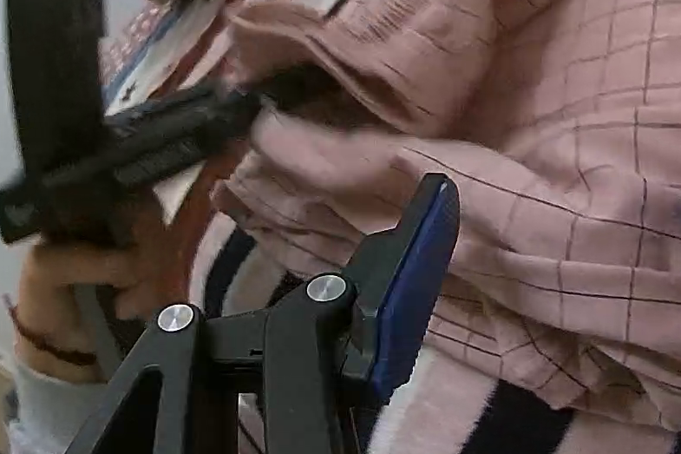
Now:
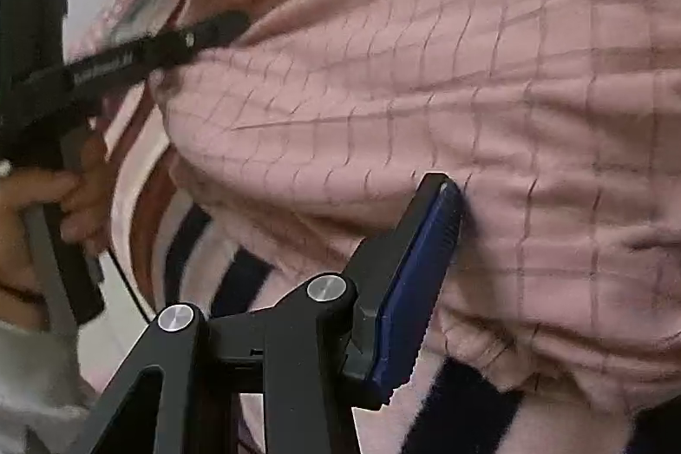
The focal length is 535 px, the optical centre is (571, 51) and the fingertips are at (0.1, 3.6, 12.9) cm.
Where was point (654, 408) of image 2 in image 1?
out of view
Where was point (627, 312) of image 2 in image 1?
[665, 330]
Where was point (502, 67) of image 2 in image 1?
[552, 106]
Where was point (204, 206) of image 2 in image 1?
[248, 230]
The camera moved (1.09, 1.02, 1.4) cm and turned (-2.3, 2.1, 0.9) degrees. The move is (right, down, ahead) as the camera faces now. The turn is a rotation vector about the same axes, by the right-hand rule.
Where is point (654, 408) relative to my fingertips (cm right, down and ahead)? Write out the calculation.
Same point in image 1: out of view, so can't triangulate
Estimated depth ≈ 11.6 cm
Right of the camera ≈ 2.2 cm
Down from the camera ≈ 9.3 cm
From the fingertips = (right, down, depth) − fingertips = (2.2, 9.3, 11.6) − (0.1, 3.6, 12.9) = (2.1, 5.7, -1.3) cm
Is that point where the fingertips would close? no
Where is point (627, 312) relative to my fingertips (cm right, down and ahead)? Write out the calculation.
Same point in image 1: (665, 330)
Lens distortion: too large to triangulate
Estimated depth ≈ 11.0 cm
Right of the camera ≈ 1.3 cm
Down from the camera ≈ 5.9 cm
From the fingertips = (right, down, depth) − fingertips = (1.3, 5.9, 11.0) − (0.1, 3.6, 12.9) = (1.2, 2.3, -1.9) cm
Is that point where the fingertips would close? maybe
